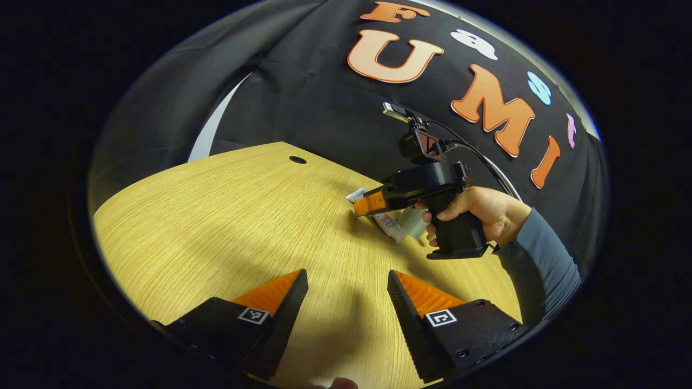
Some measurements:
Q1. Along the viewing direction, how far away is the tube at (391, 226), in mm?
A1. 309 millimeters

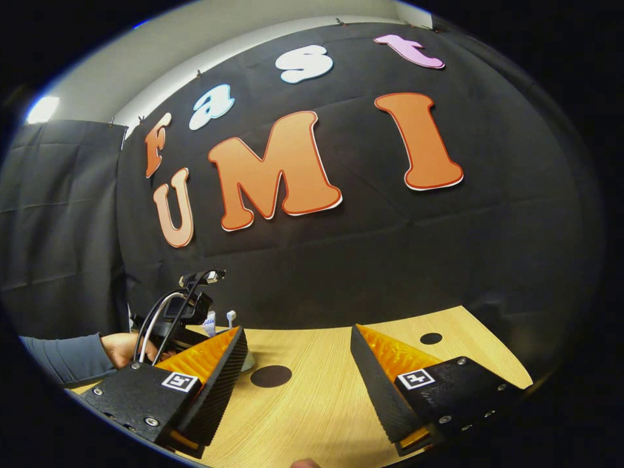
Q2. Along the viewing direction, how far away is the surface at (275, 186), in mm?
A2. 488 millimeters

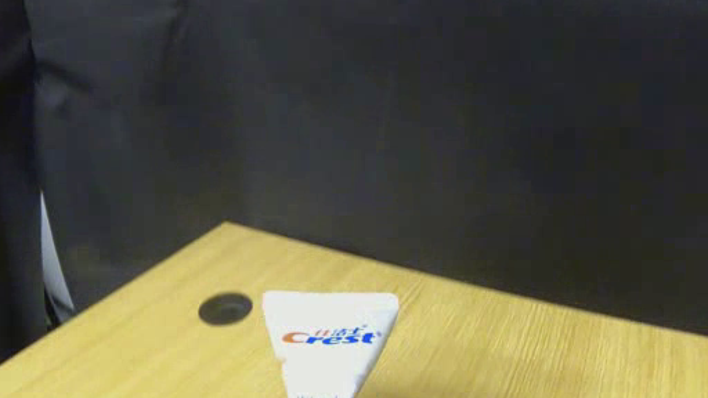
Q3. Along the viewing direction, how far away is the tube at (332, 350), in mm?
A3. 148 millimeters

